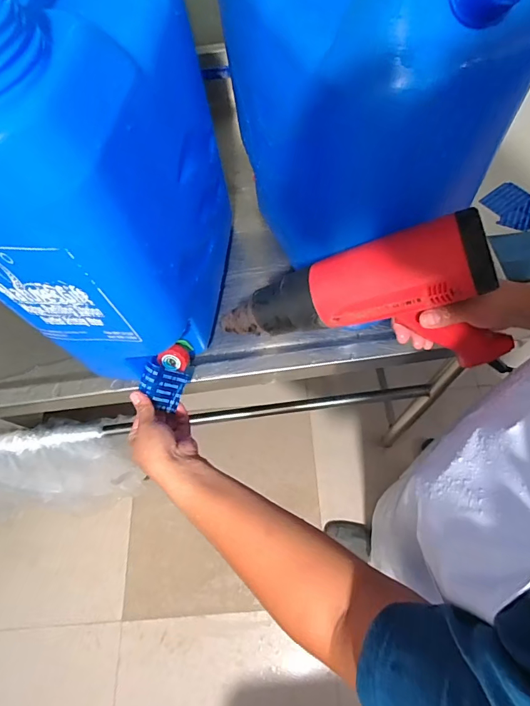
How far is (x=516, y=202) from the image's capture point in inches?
26.55

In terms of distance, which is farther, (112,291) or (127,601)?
(127,601)

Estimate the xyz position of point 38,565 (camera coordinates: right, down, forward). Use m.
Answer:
(-0.707, 0.650, 1.356)

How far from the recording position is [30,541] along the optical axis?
1.392 m

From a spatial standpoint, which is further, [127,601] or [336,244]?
[127,601]

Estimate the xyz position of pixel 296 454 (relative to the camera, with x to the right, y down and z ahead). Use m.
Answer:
(0.114, 0.332, 1.421)

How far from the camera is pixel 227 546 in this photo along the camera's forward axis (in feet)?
1.282

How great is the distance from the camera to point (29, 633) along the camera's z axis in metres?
1.258

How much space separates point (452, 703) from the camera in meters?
0.205

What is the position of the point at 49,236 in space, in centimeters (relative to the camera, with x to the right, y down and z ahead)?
(-14.5, -8.3, 27.4)

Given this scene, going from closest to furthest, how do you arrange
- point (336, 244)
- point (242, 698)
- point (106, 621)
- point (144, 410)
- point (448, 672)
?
point (448, 672) < point (336, 244) < point (144, 410) < point (242, 698) < point (106, 621)

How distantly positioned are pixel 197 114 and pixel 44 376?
0.416 meters

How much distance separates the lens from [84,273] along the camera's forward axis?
310mm

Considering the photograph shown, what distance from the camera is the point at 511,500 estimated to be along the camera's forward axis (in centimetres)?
22.7

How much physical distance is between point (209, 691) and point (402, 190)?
131.4 centimetres

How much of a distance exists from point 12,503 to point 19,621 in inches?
17.90

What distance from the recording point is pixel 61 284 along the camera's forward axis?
0.328 m

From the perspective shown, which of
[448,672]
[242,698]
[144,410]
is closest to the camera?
[448,672]

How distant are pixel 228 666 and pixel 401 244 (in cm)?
126.0

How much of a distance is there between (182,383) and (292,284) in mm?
212

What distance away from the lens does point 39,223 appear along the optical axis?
264 millimetres

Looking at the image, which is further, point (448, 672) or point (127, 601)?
point (127, 601)

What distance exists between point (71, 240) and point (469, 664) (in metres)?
0.334
